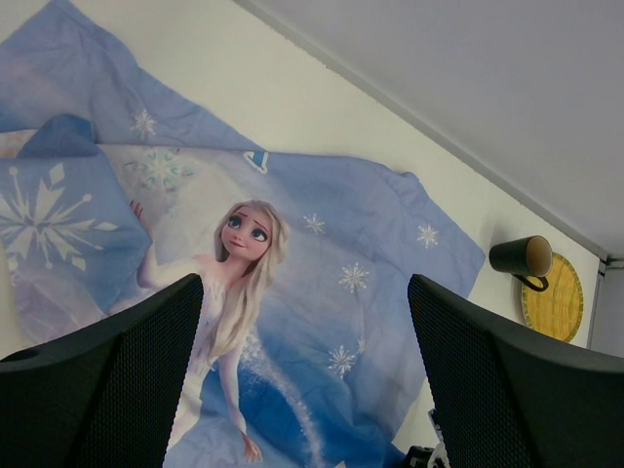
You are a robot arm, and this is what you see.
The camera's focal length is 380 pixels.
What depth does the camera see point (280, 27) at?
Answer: Estimated at 549 mm.
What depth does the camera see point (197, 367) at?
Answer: Estimated at 440 mm.
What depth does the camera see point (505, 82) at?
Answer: Estimated at 518 mm.
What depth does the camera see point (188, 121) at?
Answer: Estimated at 474 mm.
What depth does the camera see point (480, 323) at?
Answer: Estimated at 95 mm.
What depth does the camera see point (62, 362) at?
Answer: Estimated at 68 mm.
